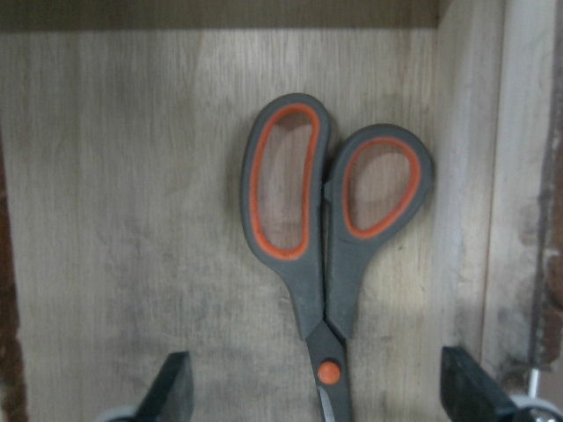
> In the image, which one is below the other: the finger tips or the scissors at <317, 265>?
the finger tips
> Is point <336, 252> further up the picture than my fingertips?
yes
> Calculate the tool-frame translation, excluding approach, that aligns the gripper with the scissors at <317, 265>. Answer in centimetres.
0.2 cm right and 3.4 cm up
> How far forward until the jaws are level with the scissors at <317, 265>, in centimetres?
1.4 cm
